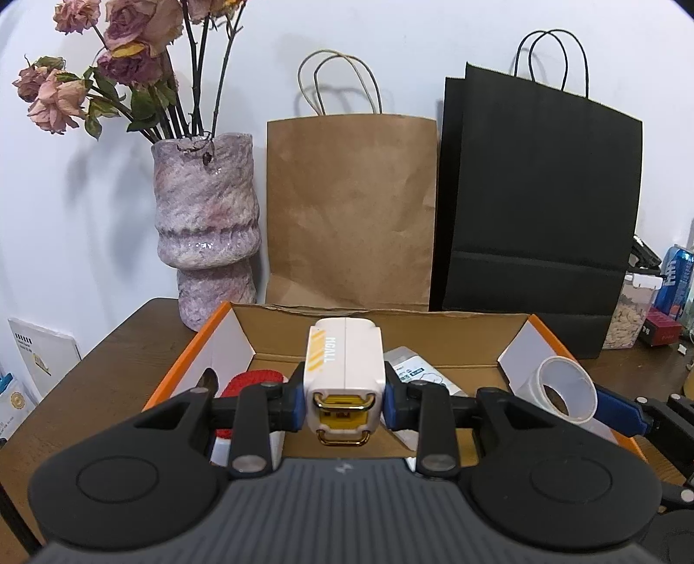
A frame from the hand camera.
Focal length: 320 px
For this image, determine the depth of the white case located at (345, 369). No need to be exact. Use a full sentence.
The white case located at (345, 369) is at a depth of 12 centimeters.
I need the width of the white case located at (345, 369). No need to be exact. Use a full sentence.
The width across the white case located at (345, 369) works out to 3 centimeters.
